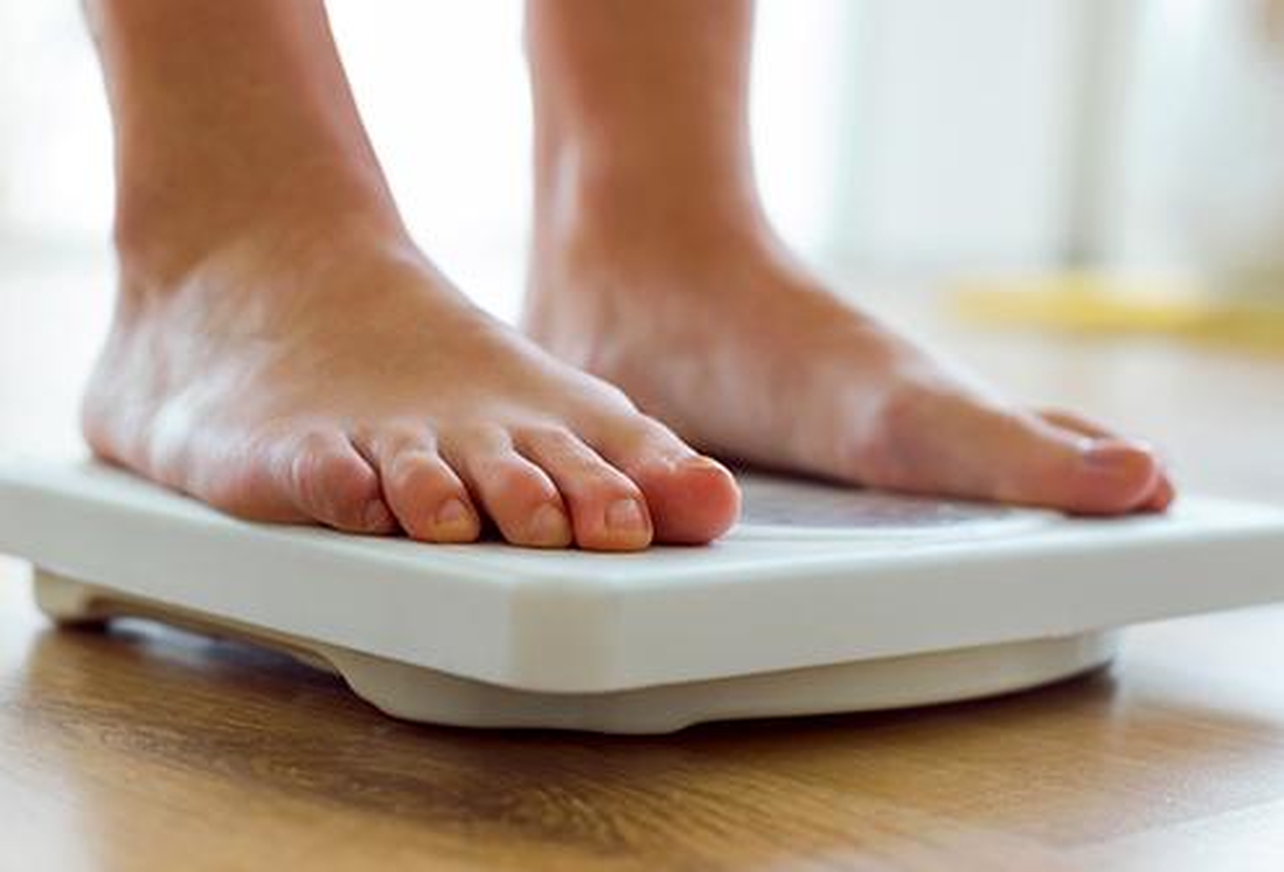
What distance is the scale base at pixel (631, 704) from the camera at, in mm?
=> 1000
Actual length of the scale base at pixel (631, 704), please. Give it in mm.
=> 300
